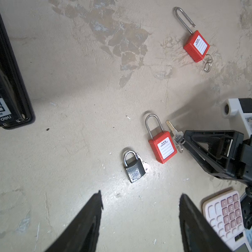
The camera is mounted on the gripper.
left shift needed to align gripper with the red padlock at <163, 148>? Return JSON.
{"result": false}
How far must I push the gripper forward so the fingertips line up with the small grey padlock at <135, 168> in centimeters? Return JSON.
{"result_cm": 12.6}
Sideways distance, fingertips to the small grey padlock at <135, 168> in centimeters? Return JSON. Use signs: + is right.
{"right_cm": -0.9}
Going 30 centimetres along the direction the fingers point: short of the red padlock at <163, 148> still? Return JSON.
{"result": false}
